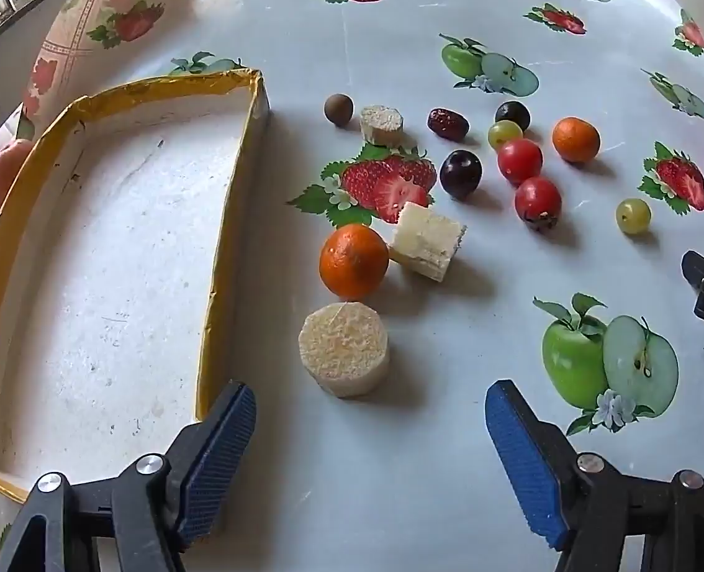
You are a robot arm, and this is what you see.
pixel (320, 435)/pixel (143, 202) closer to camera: Pixel (320, 435)
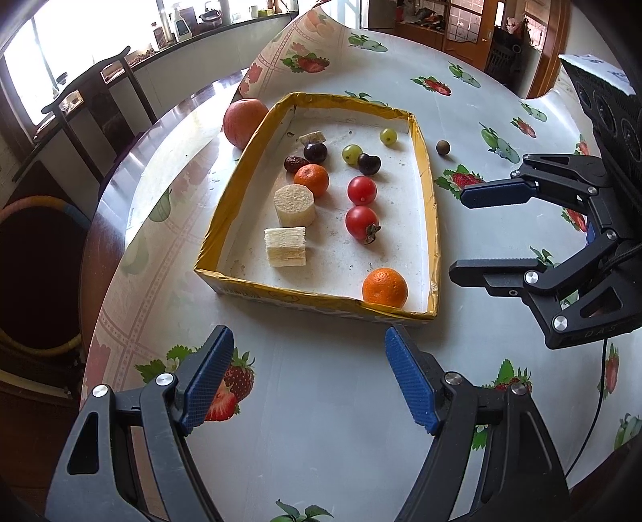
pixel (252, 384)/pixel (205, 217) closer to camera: Pixel (252, 384)
